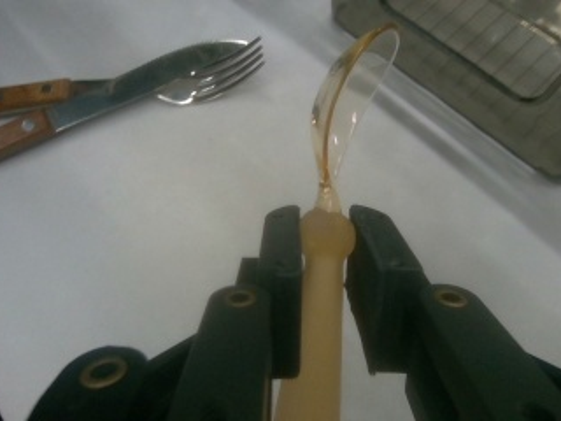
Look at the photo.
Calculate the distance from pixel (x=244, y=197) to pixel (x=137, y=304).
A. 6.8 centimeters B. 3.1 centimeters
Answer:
A.
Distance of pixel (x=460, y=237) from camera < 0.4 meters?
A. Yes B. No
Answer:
A.
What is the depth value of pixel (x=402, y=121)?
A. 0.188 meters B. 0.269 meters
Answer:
A.
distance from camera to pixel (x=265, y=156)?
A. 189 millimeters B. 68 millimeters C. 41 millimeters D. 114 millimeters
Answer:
A.
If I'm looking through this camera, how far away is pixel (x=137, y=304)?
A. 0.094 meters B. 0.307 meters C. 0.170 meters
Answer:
C.
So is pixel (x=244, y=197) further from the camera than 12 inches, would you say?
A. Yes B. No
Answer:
B.
